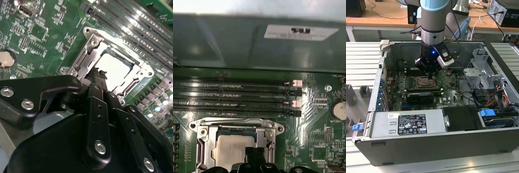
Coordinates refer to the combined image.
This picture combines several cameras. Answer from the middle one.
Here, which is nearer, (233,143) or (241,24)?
(241,24)

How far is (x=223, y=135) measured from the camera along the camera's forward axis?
0.573 feet

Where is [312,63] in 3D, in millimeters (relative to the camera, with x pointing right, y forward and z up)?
(45, 152, 20)

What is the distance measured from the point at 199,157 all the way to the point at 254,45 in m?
0.136

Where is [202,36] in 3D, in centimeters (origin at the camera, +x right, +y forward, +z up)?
(-3.0, 8.9, 2.7)

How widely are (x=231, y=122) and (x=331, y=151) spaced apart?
11.4 cm

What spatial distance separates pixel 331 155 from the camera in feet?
0.637

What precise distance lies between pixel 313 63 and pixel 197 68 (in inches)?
4.59

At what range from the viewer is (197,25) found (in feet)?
0.247

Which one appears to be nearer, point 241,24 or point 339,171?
point 241,24

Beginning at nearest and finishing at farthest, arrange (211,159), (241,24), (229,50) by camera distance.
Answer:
(241,24)
(229,50)
(211,159)

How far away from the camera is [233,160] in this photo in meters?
0.174

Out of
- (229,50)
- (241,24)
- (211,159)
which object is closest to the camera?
(241,24)

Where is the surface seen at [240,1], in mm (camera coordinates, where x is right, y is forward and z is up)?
(-4, 38, 19)

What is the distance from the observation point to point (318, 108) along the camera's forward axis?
19.4cm

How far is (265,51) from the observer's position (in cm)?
11.5

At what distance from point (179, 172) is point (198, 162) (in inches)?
0.99

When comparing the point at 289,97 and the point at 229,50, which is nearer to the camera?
the point at 229,50

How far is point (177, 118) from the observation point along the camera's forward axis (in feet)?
0.578

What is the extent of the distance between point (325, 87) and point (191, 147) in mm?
159

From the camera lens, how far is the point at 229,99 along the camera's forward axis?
0.182 metres

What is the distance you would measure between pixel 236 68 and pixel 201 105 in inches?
2.15

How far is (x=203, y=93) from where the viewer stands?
179mm
